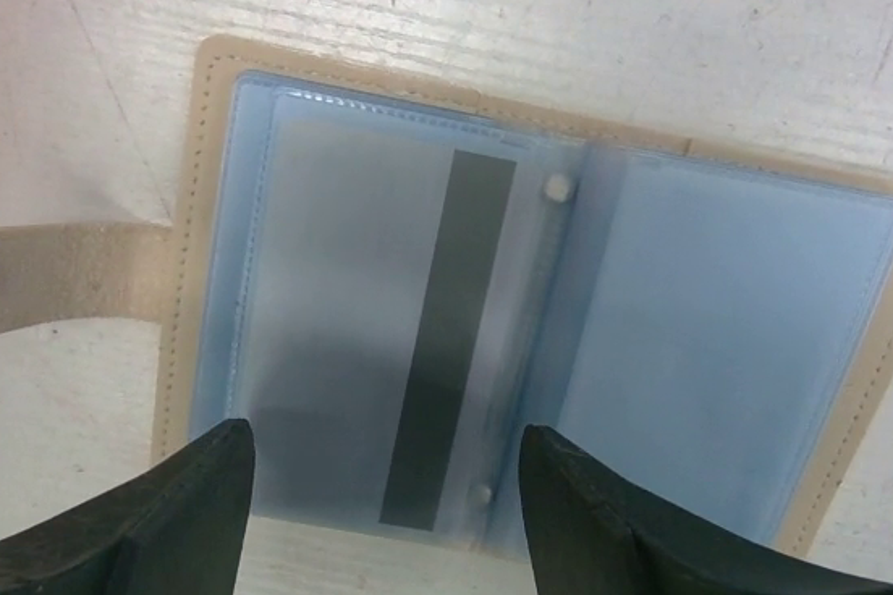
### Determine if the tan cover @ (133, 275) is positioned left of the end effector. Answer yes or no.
yes

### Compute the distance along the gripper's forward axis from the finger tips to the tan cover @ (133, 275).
0.032 m

